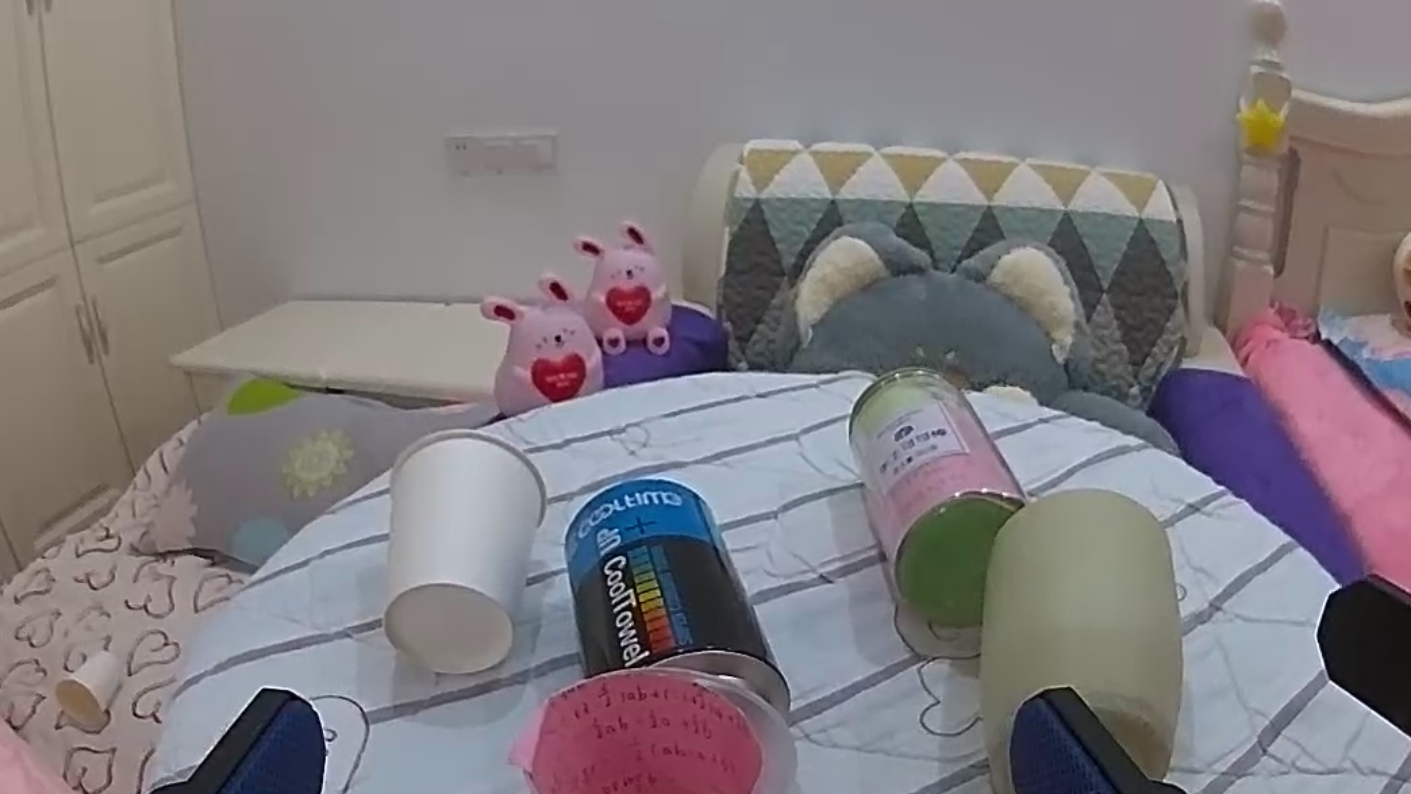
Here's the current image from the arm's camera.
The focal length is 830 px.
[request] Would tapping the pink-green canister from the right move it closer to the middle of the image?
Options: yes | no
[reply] yes
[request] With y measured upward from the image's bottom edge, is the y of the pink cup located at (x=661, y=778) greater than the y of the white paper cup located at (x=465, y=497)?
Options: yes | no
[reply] no
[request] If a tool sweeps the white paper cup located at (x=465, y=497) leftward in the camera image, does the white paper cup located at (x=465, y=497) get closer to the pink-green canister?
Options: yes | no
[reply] no
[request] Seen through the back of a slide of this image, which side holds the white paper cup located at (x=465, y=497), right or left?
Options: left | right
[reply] right
